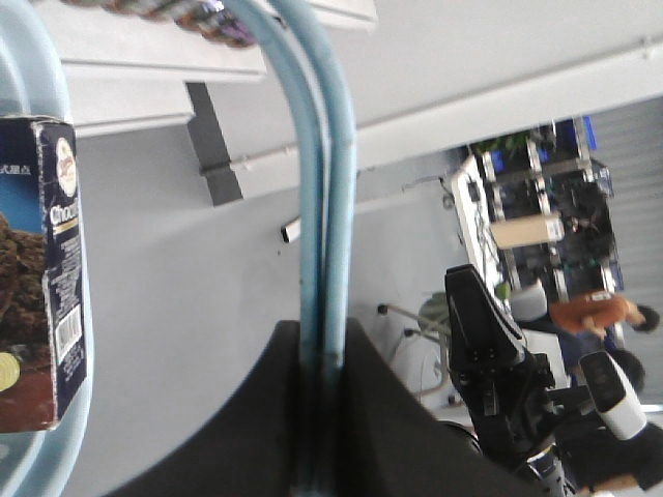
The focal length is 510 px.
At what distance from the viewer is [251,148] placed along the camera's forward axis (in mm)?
1487

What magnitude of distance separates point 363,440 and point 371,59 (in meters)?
1.30

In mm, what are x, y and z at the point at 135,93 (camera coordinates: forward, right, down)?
(1130, -408, -292)

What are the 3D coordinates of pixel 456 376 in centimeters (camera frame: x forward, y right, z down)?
(37.9, 10.0, 11.1)

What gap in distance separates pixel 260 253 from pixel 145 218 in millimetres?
534

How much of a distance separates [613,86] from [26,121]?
4.065ft

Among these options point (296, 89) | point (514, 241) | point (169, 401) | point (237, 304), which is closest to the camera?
point (296, 89)

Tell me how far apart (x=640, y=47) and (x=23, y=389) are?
1279mm

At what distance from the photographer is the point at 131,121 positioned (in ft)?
3.70

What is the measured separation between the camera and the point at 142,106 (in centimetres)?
114.7

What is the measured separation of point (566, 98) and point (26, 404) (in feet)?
4.05

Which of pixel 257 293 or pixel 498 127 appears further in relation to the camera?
pixel 257 293

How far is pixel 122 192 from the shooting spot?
4.165 ft

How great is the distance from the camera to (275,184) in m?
1.51

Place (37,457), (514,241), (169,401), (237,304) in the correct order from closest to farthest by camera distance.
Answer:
(37,457) < (169,401) < (237,304) < (514,241)

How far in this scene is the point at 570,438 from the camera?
12.31 inches

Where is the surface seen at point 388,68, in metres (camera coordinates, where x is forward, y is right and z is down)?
(1.279, 0.171, -0.394)

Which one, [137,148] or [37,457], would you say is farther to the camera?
[137,148]

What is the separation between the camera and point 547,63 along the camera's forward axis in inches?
46.01

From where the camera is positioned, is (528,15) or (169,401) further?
(169,401)

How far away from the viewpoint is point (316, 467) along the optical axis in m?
0.09

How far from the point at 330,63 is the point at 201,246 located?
1.47 meters

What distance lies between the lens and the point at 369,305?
8.537ft
